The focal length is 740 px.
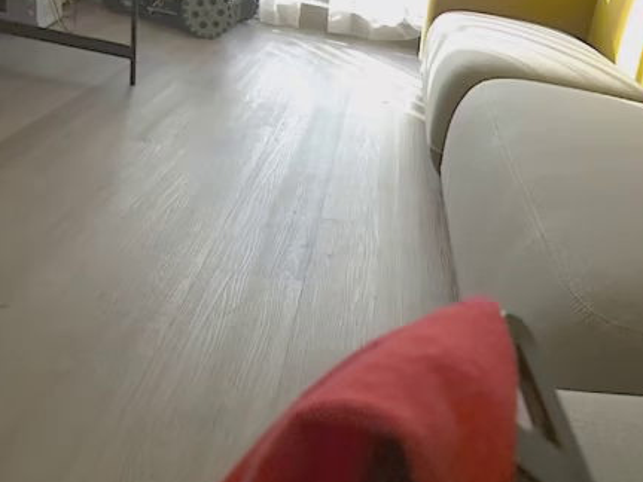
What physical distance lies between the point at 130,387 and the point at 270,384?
0.613ft

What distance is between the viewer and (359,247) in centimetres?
157.8

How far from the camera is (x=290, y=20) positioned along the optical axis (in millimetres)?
3870

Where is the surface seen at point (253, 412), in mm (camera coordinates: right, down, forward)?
(-87, 236, 1064)

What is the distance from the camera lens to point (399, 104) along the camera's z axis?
270.3 cm

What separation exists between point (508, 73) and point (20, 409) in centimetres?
126.6

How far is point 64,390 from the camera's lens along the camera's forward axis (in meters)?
1.080

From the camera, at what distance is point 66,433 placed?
1002 mm

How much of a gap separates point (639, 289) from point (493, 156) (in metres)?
0.519

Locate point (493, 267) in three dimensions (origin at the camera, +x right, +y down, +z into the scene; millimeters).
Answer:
(231, 37, 982)

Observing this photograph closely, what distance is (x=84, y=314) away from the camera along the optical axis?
49.20 inches

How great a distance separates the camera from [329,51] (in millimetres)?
3425

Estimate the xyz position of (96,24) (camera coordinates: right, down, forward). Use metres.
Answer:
(-0.886, -0.873, 3.187)

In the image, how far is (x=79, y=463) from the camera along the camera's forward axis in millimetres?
959

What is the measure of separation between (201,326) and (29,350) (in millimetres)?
241

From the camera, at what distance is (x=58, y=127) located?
2.025 m

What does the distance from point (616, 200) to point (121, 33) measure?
258.1 cm

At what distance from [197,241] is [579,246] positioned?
895 mm
